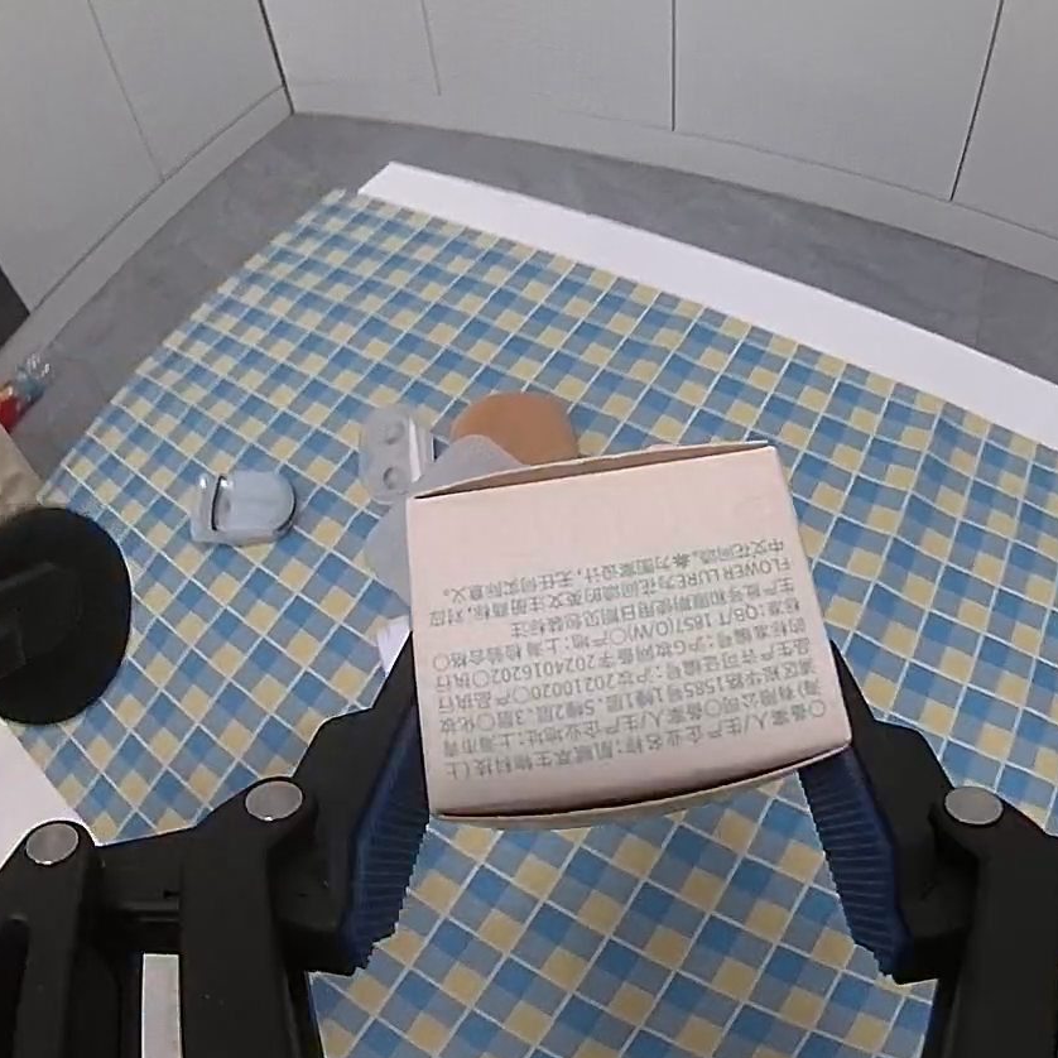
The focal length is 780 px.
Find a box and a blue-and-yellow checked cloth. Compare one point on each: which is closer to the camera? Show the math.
Box: pixel (621, 639), depth ≈ 9.1 cm
Blue-and-yellow checked cloth: pixel (649, 1015), depth ≈ 23.9 cm
Comparison: 9.1 < 23.9
Closer to the camera: box
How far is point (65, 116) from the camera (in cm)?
100.0
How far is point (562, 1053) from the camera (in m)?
0.230
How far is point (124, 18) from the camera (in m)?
1.021
